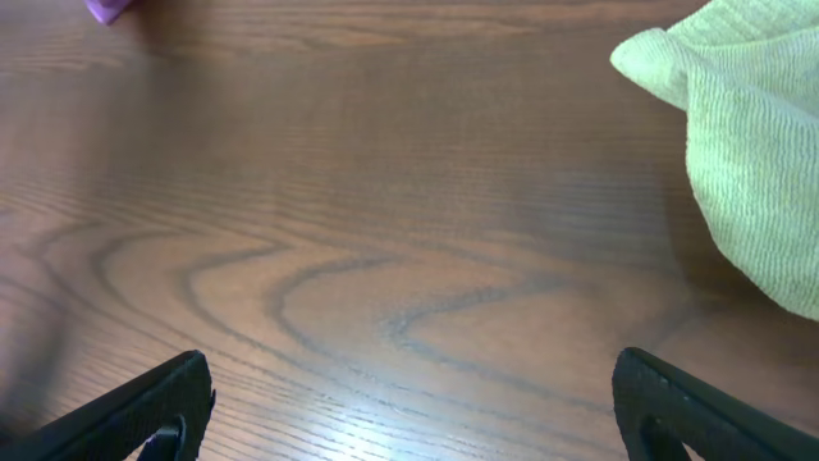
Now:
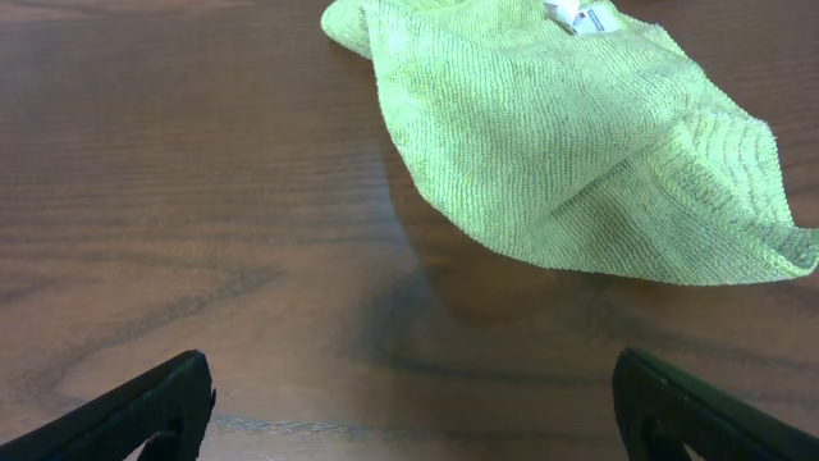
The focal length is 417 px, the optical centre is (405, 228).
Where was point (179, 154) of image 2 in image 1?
[481, 169]
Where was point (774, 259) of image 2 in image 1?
out of view
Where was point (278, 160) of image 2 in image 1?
[564, 185]
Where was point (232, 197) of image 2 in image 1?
[525, 212]
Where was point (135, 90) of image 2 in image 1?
[442, 109]
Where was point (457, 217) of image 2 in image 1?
[761, 280]
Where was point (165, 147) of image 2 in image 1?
[469, 162]
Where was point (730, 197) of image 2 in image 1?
out of view
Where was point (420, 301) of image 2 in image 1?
[690, 329]
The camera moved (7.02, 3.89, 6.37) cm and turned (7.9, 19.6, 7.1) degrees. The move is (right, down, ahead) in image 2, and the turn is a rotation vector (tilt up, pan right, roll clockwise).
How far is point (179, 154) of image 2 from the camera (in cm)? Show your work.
Match in image 1: (481, 169)
Lens distortion: small
With the camera's turn undone = (481, 169) rotated by (-7.9, -19.6, -7.1) degrees = (333, 227)
Disparity in x = 333 - 179 = 154 px
Pixels from centre = 333 - 405 = -72 px
Depth = (focal length · move right - pixels from centre · move ahead) / disparity = (417 · 7.02 - (-72) · 6.37) / 154 = (2927.34 - (-458.64)) / 154 = 3385.98 / 154 = 22.0 cm
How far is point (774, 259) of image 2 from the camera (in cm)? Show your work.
Match in image 1: out of view, so can't triangulate
Depth ≈ 14.1 cm
